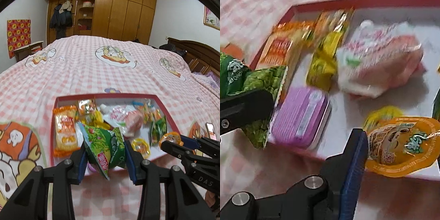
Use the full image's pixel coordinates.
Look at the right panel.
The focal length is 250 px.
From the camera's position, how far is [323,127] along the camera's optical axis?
8.68 inches

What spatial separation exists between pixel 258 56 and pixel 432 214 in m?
0.236

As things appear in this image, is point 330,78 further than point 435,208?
Yes

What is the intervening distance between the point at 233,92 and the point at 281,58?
0.112 metres

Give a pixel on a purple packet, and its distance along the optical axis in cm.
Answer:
(302, 117), 21.7 cm

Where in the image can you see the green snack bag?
(238, 82)

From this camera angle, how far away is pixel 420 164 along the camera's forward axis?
0.349 ft

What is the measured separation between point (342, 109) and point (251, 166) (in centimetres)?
11.5

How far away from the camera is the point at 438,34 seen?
0.218 meters

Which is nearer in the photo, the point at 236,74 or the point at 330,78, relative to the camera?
the point at 236,74

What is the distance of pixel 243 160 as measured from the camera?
25.3cm

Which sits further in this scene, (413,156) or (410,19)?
(410,19)

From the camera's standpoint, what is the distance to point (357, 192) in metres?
0.095

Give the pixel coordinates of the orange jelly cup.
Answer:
[403, 147]

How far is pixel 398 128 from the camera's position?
0.118m

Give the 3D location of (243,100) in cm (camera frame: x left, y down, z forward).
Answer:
(5.4, -0.4, 14.8)

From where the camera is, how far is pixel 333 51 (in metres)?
0.235

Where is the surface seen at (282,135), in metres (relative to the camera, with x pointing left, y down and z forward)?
(0.043, 0.023, 0.218)

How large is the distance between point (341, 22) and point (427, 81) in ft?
0.380

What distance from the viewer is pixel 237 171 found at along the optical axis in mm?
252
